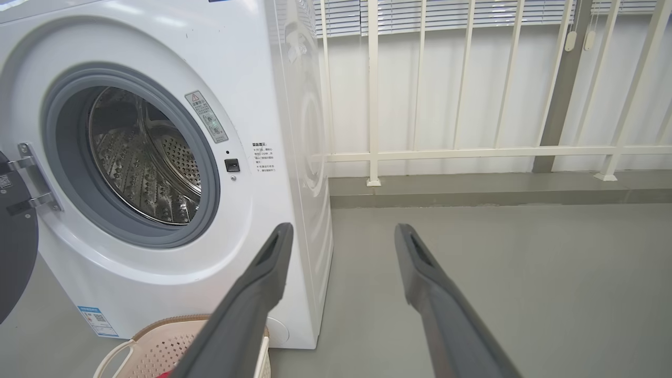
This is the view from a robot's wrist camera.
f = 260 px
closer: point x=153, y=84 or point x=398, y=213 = point x=153, y=84
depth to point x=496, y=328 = 583 millimeters
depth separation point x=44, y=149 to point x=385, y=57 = 673 millimeters
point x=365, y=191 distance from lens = 1200 millimeters
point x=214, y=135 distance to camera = 403 millimeters
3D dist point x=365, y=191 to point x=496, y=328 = 726 millimeters
